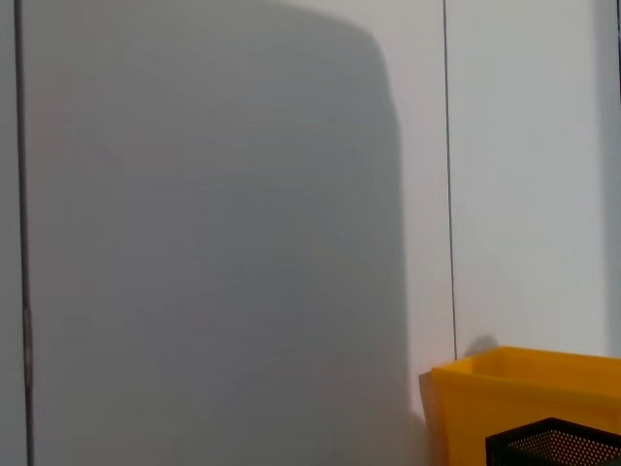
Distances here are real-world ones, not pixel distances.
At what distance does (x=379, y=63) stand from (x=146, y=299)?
302 millimetres

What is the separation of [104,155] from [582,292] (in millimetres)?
636

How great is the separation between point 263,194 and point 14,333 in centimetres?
19.6

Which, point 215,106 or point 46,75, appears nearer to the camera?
point 46,75

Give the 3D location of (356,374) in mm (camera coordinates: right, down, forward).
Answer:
(45, 120, 510)

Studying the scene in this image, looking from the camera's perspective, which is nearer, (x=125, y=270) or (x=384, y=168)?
(x=125, y=270)

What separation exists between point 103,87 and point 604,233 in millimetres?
696

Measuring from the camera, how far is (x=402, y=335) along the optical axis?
1.798 feet

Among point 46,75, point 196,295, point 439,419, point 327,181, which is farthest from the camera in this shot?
point 439,419

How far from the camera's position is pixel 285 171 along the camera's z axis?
1.531 feet

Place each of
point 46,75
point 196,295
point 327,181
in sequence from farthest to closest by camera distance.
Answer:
1. point 327,181
2. point 196,295
3. point 46,75

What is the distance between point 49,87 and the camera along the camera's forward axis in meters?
0.356

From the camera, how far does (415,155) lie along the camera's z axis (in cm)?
56.7

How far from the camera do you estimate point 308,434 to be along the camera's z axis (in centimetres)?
47.4

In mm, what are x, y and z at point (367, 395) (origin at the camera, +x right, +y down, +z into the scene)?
(55, 140, 517)

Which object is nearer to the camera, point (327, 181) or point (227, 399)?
point (227, 399)

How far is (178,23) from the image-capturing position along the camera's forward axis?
1.350ft

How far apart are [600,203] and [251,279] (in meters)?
0.573

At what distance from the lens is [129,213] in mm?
385

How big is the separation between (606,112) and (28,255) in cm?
77.3

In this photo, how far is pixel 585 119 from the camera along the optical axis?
0.785 meters

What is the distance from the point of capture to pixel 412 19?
1.869 ft

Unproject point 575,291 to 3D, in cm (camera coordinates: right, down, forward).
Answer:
(34.5, 7.2, 75.7)
